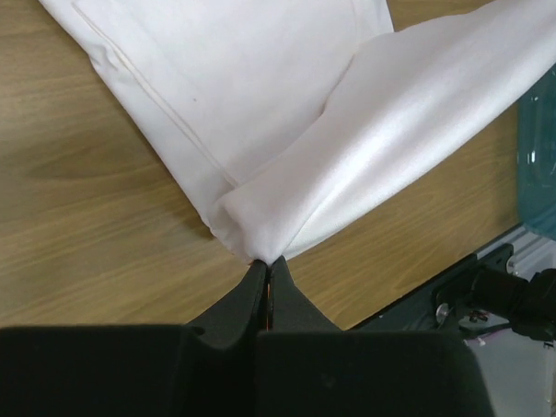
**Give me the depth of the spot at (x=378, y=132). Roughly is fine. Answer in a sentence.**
It's about 15 cm away.

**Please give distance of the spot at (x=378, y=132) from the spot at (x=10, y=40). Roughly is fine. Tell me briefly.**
approx 22 cm

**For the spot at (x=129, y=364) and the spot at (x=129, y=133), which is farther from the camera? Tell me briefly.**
Looks like the spot at (x=129, y=133).

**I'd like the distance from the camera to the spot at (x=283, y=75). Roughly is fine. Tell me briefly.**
Roughly 31 cm.

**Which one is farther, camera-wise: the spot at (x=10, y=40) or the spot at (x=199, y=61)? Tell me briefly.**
The spot at (x=199, y=61), I'd say.

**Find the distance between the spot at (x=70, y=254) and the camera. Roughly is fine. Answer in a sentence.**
I'd say 25 cm.

